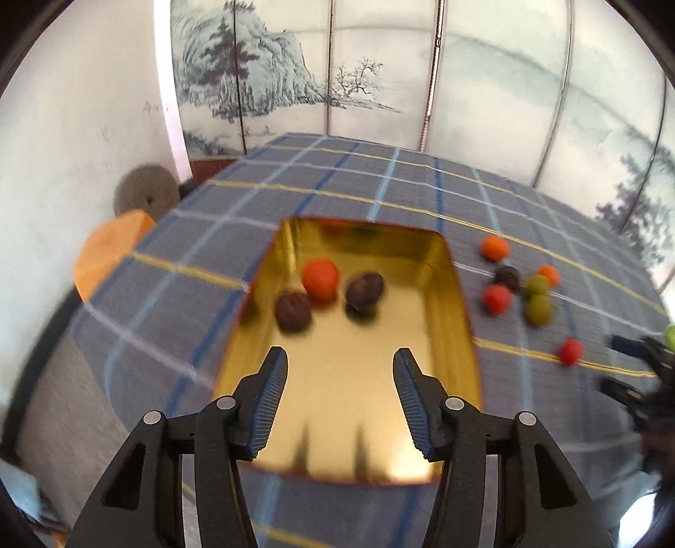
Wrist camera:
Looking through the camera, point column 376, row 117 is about 0.903 metres away.
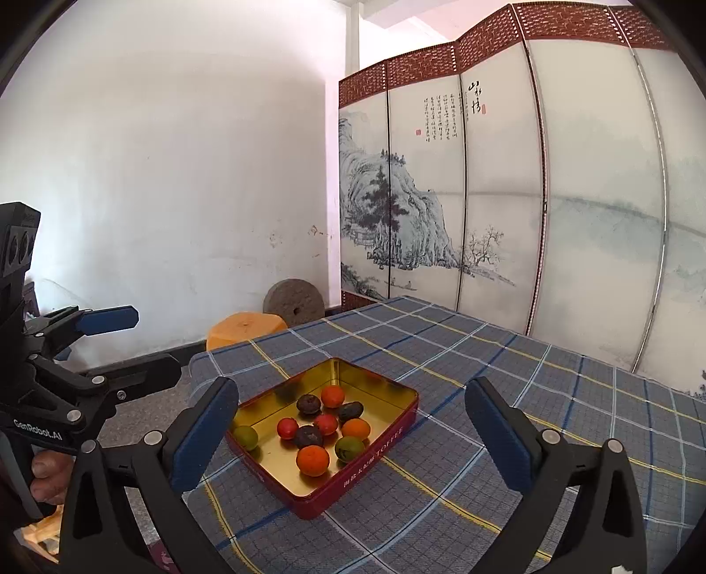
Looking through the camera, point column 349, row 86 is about 1.526 metres away.
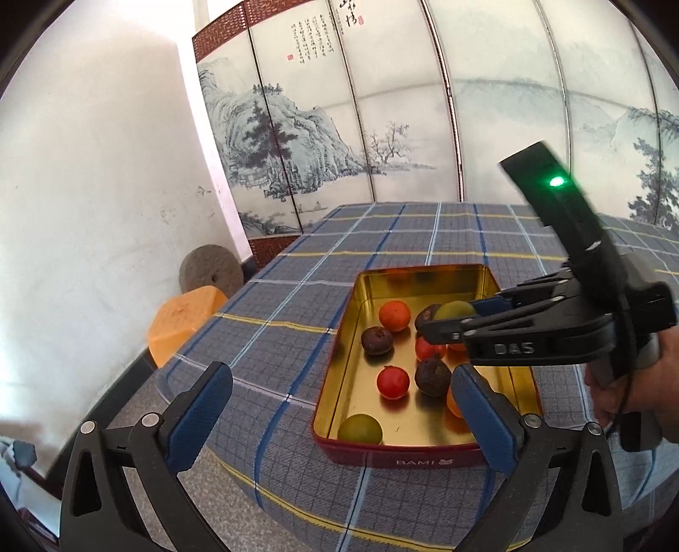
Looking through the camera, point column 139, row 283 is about 1.177 metres away.
